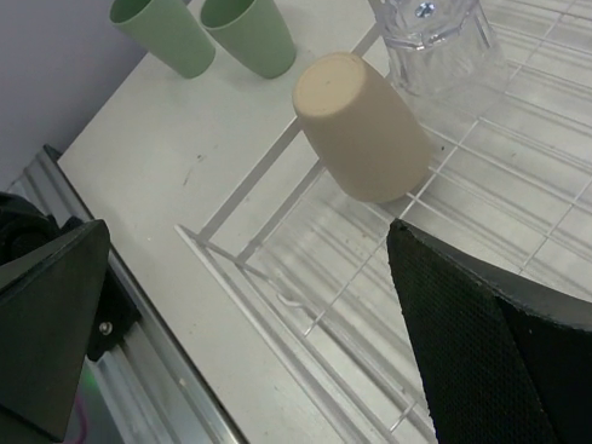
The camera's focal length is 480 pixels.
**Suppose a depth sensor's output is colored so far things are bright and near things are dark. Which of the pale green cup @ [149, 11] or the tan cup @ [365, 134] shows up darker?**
the tan cup

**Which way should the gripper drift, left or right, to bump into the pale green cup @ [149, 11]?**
left

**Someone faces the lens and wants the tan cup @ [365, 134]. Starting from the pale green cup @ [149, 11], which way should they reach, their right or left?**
left

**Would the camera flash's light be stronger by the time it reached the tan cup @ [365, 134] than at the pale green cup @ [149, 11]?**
yes

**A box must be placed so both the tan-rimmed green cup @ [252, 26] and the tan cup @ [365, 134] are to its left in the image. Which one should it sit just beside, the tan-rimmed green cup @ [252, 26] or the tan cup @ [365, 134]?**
the tan cup

